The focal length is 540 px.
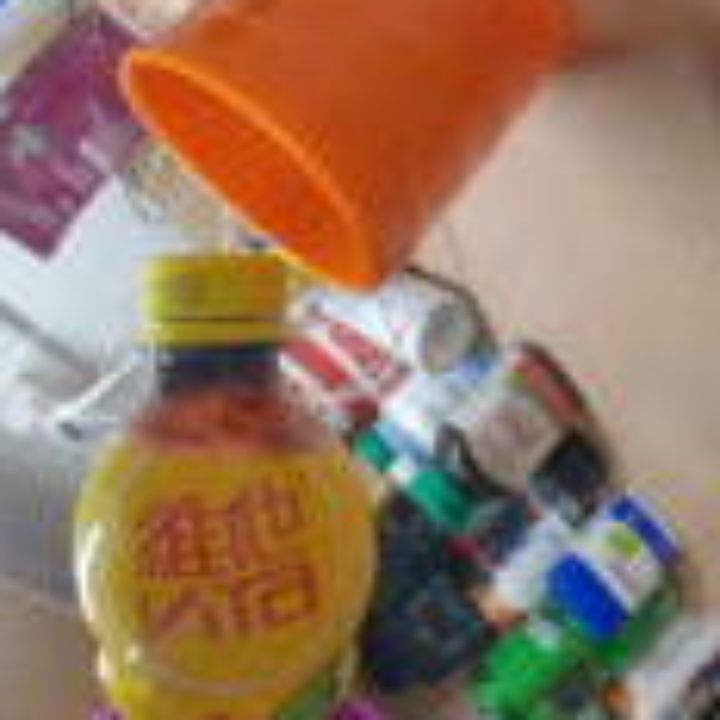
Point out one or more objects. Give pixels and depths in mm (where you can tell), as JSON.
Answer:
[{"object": "yellow bottle cap", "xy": [220, 301]}, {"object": "orange cup", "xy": [363, 71], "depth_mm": 87}]

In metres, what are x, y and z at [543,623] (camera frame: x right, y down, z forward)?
(0.151, 0.189, 0.364)

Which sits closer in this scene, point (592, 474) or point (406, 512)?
point (592, 474)

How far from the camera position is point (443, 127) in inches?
3.95

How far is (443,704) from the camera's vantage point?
2.070 ft

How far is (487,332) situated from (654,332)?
149 mm

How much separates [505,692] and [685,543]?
0.558 feet

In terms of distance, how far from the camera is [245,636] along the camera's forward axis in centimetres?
7.2

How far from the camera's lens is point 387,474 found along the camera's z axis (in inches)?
18.51

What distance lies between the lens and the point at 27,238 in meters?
0.301

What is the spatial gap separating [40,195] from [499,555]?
1.447 ft

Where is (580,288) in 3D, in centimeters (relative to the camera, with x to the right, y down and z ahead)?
(10.2, -3.6, 23.3)

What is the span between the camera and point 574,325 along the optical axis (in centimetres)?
26.2

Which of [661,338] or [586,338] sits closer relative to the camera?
[661,338]

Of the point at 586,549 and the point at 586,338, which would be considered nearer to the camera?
the point at 586,338

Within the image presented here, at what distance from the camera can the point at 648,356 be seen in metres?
0.224

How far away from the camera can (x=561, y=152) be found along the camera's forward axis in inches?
6.89

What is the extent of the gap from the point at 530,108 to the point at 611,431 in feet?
0.685
